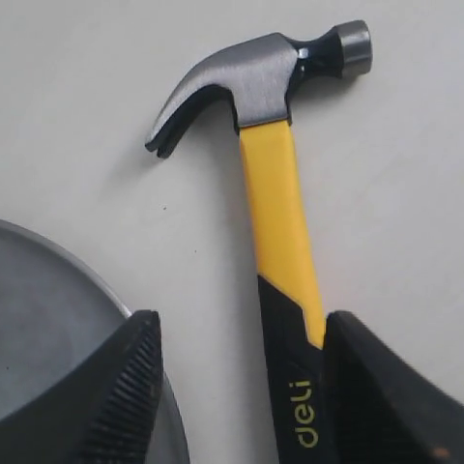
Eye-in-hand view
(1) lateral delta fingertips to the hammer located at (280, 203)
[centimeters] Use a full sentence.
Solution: The left/right gap between the gripper fingers and the hammer located at (280, 203) measures 1.9 cm right.
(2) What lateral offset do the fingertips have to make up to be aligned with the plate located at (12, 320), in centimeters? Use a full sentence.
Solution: The lateral shift required before the jaws line up with the plate located at (12, 320) is 11.7 cm left.
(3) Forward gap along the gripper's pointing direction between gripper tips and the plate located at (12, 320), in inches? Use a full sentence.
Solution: Only counting the approach direction, the plate located at (12, 320) is forward of the fingertip plane by 4.5 in.
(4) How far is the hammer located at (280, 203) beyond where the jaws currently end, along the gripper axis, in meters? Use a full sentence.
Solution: Along where the gripper points, the separation between its tips and the hammer located at (280, 203) is 0.099 m.
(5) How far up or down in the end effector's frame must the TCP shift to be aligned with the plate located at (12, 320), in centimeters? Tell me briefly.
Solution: You'd move 6.7 cm down.
